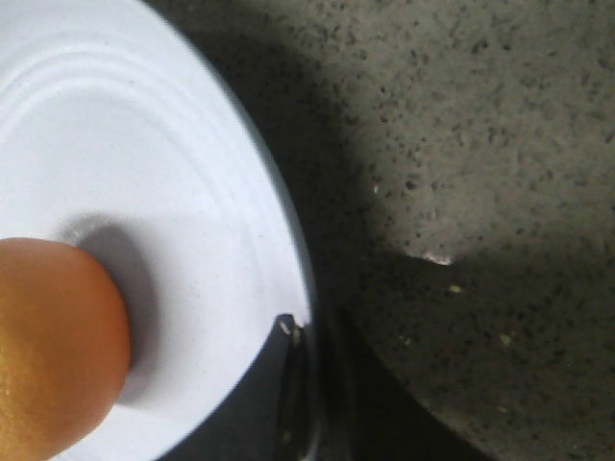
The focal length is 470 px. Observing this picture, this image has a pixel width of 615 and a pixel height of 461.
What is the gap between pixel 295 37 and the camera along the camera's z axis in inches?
5.76

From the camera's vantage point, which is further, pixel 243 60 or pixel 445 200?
pixel 243 60

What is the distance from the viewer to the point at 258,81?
15.4 centimetres

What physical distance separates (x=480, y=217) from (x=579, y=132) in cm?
3.0

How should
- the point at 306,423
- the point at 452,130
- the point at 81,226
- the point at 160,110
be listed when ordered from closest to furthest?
the point at 306,423 < the point at 452,130 < the point at 160,110 < the point at 81,226

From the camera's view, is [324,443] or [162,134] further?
[162,134]

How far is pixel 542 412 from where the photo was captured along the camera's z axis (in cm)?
11.9

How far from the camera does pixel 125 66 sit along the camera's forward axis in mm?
150

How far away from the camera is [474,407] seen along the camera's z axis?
0.417 feet

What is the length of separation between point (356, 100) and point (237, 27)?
51 millimetres

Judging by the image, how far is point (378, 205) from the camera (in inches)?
5.38

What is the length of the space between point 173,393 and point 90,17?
124 mm

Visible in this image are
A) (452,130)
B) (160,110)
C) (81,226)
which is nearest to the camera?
(452,130)

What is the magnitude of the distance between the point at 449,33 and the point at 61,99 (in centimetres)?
13.4

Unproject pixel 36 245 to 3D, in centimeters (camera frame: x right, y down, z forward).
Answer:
(-8.6, 0.8, 15.4)

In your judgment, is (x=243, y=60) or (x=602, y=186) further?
(x=243, y=60)

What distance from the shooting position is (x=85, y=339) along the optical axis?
0.465 feet

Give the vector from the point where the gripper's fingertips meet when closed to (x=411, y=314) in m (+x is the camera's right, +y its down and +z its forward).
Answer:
(0.027, -0.005, 0.017)

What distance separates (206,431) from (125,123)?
0.119 m

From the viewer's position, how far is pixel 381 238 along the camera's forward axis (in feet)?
0.449

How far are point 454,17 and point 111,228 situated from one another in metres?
0.128

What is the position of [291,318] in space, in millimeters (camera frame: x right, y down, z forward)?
(-3, 23, 109)

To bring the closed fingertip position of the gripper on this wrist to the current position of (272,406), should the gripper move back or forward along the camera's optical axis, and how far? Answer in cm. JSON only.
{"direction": "back", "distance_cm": 4.2}

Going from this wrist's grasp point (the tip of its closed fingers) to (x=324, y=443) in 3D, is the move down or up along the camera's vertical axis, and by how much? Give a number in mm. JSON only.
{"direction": "down", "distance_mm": 28}

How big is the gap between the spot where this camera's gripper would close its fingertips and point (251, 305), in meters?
0.030

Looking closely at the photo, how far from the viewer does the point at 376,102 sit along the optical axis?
5.31 inches

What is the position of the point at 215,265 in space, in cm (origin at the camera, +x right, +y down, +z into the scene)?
(-2.7, 1.4, 14.6)
